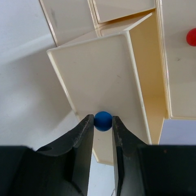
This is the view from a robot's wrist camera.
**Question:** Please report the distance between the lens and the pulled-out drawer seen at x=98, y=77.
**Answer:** 135 mm

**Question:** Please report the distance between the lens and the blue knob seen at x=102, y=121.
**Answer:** 144 mm

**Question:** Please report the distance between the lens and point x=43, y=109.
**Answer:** 233 mm

